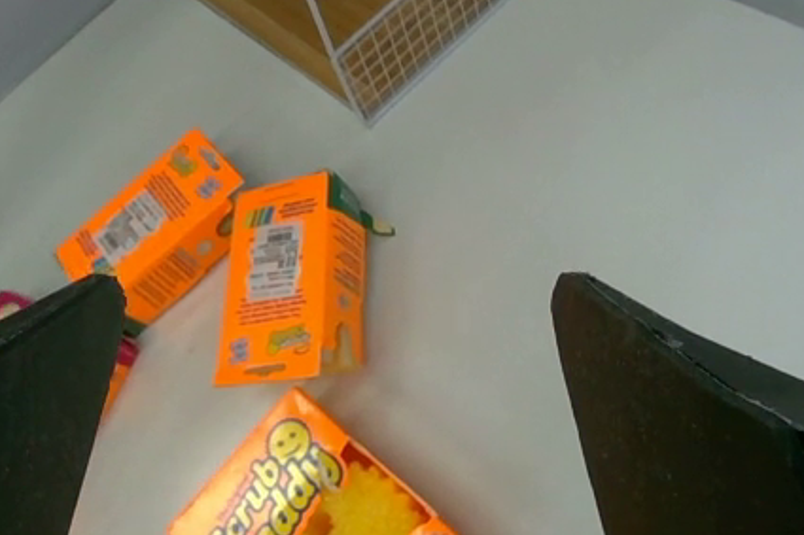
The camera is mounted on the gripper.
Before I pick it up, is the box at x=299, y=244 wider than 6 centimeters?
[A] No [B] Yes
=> B
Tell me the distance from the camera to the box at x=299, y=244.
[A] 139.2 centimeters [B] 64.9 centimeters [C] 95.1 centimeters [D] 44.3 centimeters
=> D
